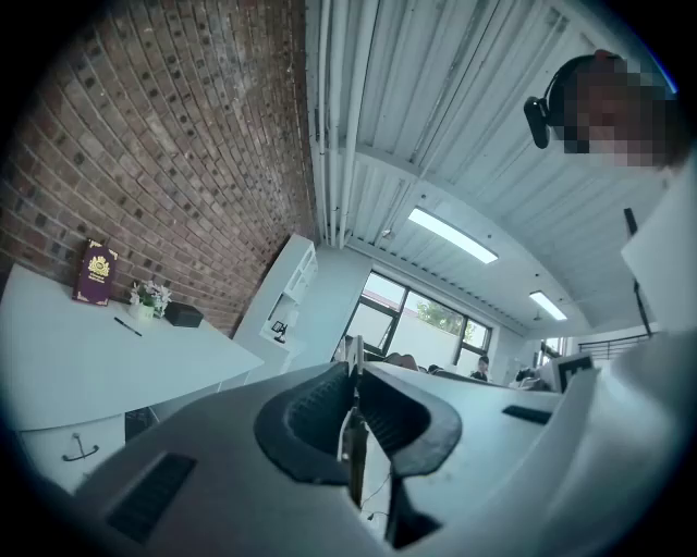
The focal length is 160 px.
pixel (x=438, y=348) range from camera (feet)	11
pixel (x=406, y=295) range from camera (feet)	11
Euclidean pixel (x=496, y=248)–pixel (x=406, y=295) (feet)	6
